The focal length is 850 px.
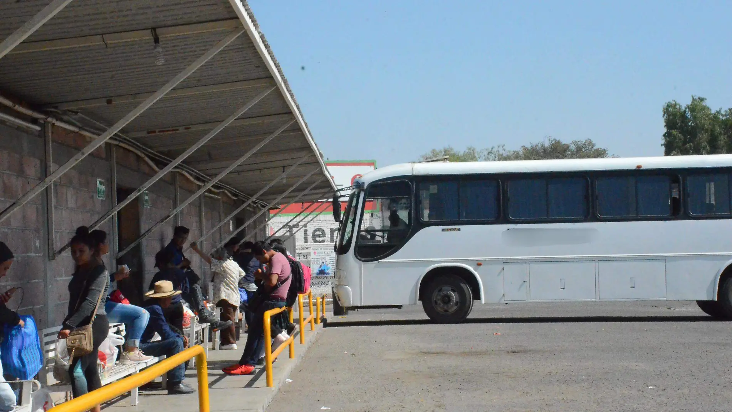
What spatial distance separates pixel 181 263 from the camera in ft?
39.3

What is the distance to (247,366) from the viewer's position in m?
9.56

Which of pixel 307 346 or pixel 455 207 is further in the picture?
pixel 455 207

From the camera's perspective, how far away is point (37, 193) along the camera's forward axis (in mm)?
7820

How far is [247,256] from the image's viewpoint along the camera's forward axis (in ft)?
48.1

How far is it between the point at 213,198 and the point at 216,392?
1154cm

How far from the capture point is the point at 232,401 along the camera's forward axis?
7777 millimetres

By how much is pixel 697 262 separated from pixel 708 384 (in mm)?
8583

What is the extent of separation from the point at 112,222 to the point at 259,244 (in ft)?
7.25

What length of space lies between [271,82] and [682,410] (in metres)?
5.01

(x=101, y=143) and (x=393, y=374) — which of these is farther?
(x=393, y=374)

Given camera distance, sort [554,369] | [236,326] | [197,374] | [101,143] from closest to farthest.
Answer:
[197,374] < [101,143] < [554,369] < [236,326]

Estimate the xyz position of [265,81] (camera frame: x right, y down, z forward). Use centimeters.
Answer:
(-104, -128, 878)

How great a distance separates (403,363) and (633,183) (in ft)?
26.4

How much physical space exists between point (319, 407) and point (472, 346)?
509cm

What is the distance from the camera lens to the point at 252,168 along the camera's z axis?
651 inches

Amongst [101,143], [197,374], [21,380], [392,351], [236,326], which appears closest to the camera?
[197,374]

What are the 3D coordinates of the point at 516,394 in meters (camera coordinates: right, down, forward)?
(1.45, 1.81, 8.21)

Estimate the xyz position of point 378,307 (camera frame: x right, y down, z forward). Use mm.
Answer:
(255, 2002, 16875)

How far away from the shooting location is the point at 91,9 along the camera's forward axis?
5.86 metres

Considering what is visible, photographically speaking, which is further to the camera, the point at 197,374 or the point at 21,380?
the point at 21,380

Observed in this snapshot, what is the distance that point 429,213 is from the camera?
55.0ft

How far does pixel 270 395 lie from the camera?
326 inches
